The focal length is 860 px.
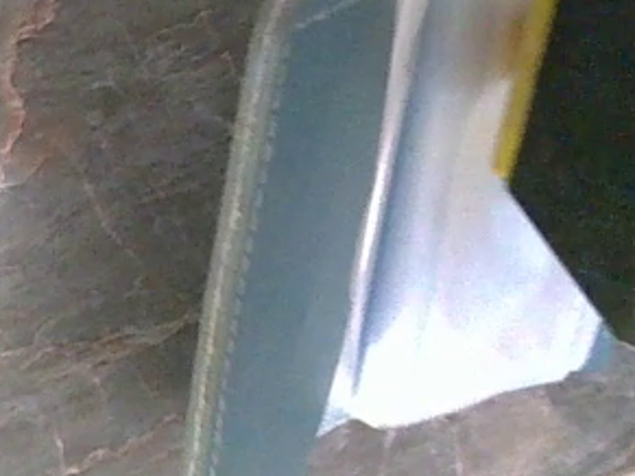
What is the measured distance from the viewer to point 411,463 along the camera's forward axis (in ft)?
0.732

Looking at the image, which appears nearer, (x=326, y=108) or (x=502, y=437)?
(x=326, y=108)

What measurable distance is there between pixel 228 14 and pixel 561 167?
0.057 metres

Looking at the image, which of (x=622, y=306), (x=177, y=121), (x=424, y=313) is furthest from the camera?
(x=424, y=313)

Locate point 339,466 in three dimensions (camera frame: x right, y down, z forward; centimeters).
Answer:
(0.5, 5.4, 20.8)

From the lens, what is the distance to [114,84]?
0.133 metres

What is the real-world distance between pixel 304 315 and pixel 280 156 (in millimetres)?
35

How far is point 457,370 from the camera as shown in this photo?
0.651 ft

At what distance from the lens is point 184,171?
0.148 m

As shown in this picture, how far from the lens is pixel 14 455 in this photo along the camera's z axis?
0.155 metres

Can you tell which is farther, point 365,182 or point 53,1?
point 365,182

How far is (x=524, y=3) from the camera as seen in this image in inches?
6.42

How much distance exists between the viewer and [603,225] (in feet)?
0.405

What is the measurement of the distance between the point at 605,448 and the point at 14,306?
198mm

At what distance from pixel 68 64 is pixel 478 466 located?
0.541ft

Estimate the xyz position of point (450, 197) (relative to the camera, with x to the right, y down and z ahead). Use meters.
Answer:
(0.026, -0.008, 0.173)

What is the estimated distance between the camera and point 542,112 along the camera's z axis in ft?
0.443

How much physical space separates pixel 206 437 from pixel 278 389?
0.018 meters

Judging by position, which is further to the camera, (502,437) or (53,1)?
(502,437)

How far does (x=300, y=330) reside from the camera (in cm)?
16.7

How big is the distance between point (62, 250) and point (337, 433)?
8.8cm

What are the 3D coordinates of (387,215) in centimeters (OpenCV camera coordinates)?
(1.3, -0.4, 16.8)

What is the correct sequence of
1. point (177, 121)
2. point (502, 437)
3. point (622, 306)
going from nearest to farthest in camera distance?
point (622, 306) < point (177, 121) < point (502, 437)
